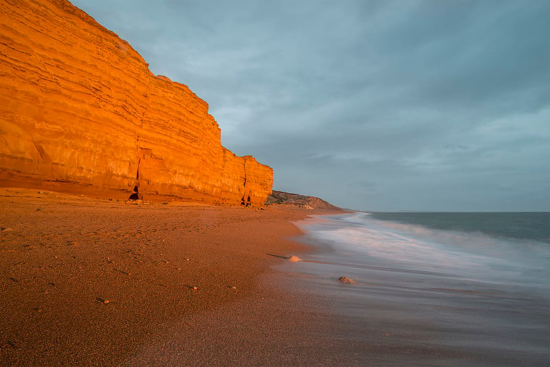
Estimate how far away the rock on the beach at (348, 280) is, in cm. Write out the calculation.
Opposite edges: (337, 278), (356, 282)
True size ≈ 34.6 cm
Size in the image = √((356 - 337)² + (282 - 278)²) = 19 px
Focal length ≈ 240 px
Distance from the camera = focal length · true size / size in the image = 240 · 34.6 / 19 = 437.1 cm
